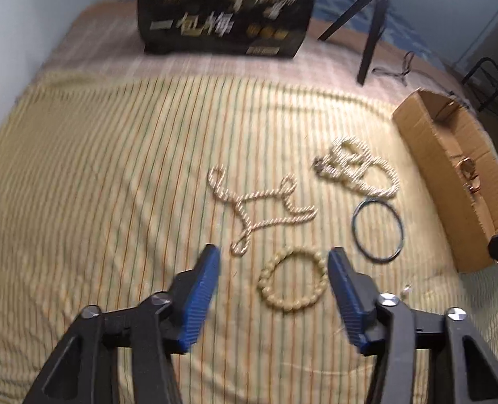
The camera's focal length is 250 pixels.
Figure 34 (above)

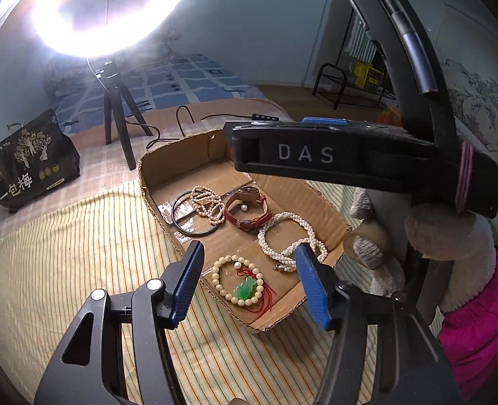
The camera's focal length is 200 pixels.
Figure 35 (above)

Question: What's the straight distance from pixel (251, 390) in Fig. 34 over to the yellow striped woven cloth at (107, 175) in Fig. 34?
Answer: About 23.1 centimetres

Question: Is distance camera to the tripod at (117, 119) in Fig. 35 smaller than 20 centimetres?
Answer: Nope

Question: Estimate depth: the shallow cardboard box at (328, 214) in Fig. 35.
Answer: About 24.8 centimetres

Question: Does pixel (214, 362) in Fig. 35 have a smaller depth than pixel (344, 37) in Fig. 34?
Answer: Yep

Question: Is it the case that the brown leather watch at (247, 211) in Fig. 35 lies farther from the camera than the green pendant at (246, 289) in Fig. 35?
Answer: Yep

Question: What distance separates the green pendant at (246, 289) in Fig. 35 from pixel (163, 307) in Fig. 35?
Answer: About 15.8 centimetres

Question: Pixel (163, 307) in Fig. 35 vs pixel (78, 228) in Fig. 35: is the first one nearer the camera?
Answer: Yep

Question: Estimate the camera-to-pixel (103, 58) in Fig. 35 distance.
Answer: About 19.8 centimetres

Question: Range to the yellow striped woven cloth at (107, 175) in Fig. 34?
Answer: About 21.1 centimetres

